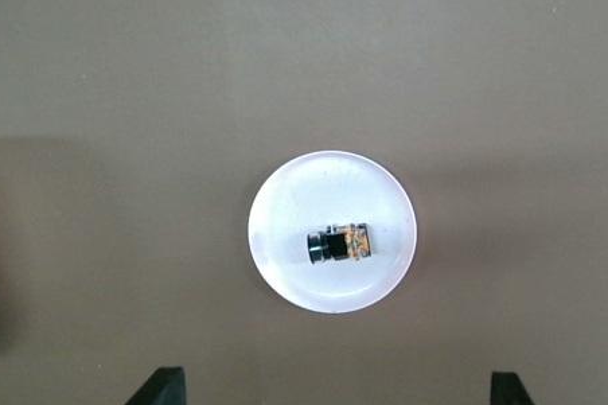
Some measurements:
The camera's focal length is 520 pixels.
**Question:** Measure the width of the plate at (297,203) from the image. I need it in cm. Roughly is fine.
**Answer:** 19 centimeters.

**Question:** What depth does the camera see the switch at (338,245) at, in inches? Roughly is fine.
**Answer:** 22 inches.

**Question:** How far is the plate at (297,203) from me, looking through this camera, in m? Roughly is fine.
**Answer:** 0.58 meters.

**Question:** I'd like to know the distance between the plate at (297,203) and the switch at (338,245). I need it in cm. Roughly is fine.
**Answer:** 7 centimeters.

